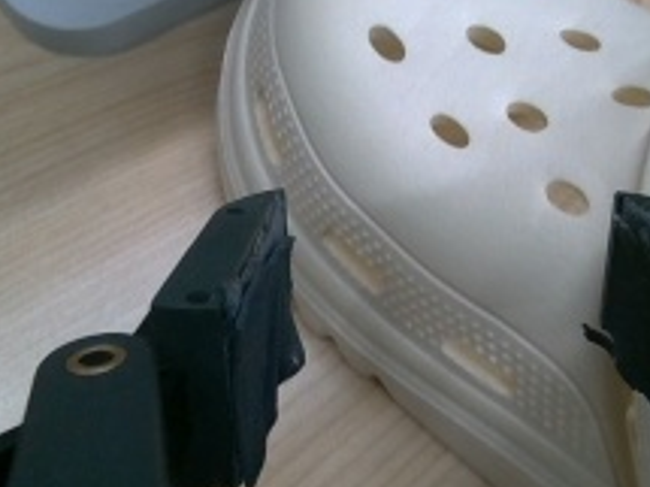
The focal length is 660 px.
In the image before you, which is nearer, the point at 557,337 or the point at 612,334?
the point at 612,334

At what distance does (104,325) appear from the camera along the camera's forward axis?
17.2 cm

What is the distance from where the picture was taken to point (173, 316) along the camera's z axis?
0.241 feet

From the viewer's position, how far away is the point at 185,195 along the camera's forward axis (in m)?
0.188

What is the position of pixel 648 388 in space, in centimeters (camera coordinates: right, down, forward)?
(4.4, 2.0, 8.5)

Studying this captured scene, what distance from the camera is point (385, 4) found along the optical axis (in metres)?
0.144

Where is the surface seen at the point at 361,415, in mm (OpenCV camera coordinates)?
(10, 45, 172)

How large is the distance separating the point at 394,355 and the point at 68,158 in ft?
0.345

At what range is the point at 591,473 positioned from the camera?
0.133m

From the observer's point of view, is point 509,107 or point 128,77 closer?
point 509,107

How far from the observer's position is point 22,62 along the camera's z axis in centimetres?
19.6

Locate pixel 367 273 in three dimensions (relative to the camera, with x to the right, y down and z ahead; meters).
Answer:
(0.010, 0.007, 0.147)

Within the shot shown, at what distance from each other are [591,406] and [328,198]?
69mm

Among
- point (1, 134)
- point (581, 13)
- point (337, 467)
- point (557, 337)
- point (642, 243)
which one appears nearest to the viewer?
point (642, 243)

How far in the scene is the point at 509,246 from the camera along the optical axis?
0.412 feet

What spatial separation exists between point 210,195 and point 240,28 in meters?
0.047

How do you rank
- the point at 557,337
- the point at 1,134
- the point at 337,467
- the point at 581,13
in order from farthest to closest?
the point at 1,134 > the point at 337,467 > the point at 581,13 > the point at 557,337

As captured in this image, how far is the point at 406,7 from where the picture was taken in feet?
0.472

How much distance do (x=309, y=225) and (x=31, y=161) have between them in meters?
0.085

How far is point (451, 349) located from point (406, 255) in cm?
2.4

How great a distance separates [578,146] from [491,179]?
18 millimetres

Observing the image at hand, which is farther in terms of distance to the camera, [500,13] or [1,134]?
[1,134]

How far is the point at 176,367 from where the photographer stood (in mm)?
75
